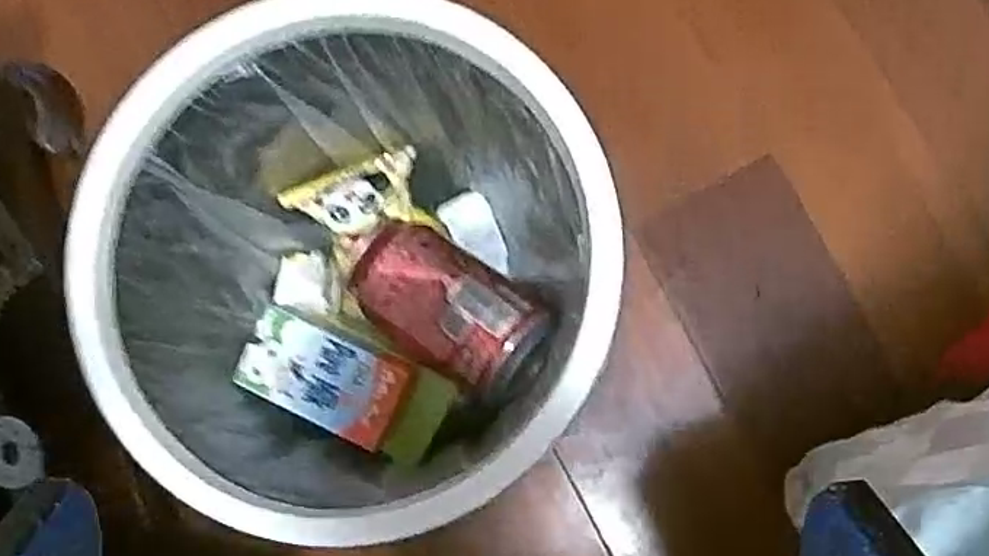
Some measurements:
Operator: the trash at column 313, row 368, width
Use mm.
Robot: approx. 52 millimetres
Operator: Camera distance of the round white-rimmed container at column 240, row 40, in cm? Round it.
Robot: approx. 41 centimetres
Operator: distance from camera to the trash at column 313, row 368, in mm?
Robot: approx. 474 millimetres
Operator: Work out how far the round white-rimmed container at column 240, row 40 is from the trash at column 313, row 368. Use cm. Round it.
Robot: approx. 18 centimetres
